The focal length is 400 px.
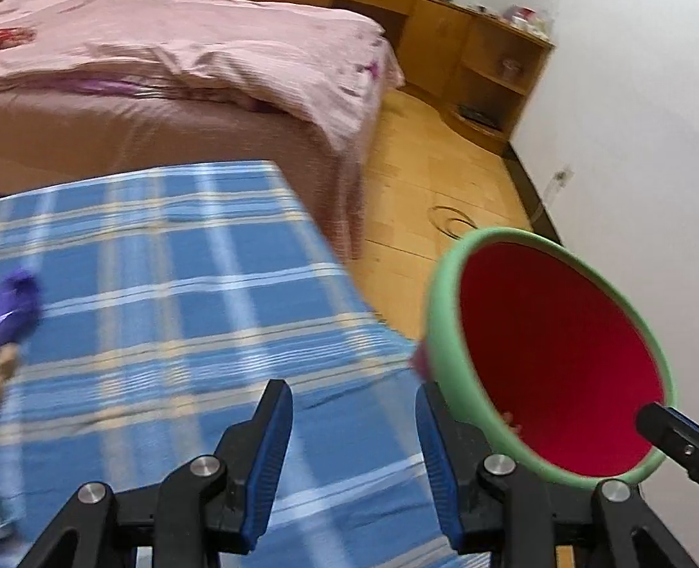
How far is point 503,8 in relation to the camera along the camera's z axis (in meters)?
2.466

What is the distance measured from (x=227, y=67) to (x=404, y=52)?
7.792ft

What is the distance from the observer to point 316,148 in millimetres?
720

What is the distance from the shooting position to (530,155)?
6.096 ft

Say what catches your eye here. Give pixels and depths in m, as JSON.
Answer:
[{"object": "blue plaid cloth", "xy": [158, 274], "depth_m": 0.246}]

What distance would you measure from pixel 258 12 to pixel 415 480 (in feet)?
6.152

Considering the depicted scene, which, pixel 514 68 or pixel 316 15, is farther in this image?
pixel 514 68

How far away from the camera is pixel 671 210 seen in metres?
0.818

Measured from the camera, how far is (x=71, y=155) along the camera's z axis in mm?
741

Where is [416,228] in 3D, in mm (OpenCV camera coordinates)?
(241, -200, 1410)

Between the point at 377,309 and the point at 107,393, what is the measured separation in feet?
2.995

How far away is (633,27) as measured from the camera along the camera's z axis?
1004 mm

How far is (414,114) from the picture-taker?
2.391 meters

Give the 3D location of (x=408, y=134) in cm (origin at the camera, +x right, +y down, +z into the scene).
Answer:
(32.5, -84.4, 210.3)

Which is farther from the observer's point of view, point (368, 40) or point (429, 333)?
point (368, 40)

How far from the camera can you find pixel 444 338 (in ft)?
0.781

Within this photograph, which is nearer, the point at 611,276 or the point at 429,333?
the point at 429,333

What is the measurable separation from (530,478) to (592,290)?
13.69 inches
